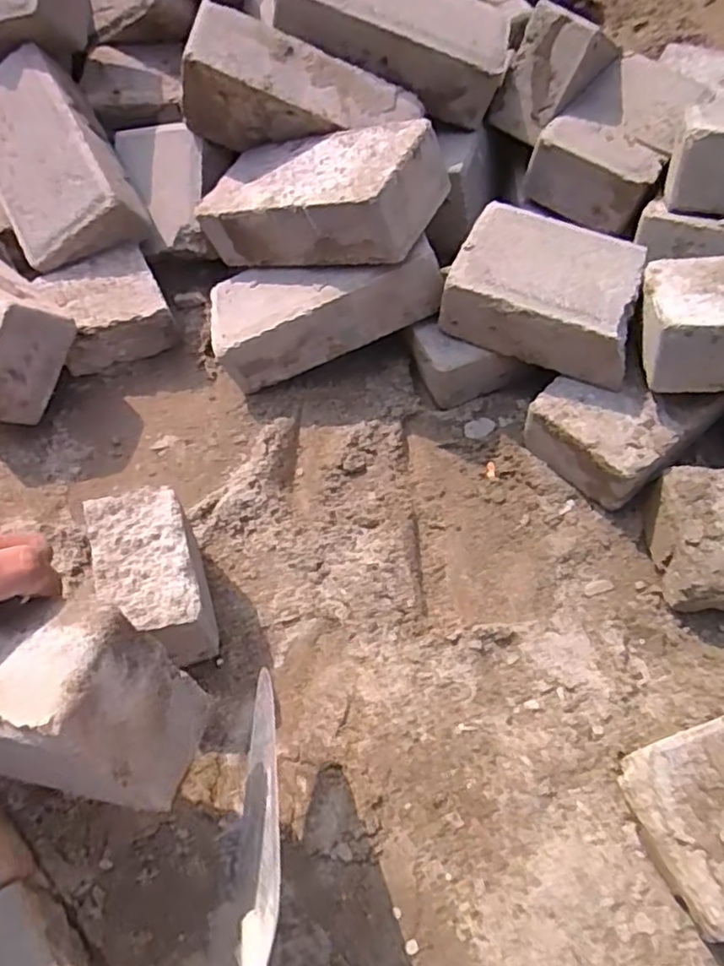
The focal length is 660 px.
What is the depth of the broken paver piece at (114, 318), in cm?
64.0
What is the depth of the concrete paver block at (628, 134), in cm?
65.3
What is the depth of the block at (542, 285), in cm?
56.6
